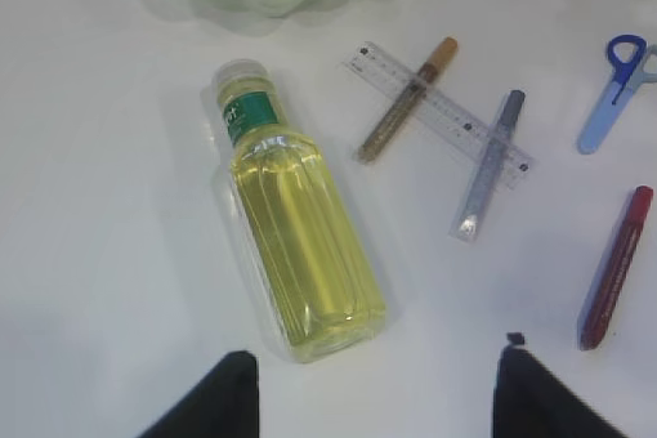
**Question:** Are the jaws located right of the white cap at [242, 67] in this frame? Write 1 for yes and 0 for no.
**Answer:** 1

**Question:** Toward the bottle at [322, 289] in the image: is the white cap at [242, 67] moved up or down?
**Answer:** down

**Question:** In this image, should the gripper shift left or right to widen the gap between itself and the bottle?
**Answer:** right

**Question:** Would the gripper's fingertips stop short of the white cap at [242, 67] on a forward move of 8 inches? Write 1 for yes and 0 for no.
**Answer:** 1

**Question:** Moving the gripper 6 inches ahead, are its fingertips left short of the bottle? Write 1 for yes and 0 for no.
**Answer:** 1

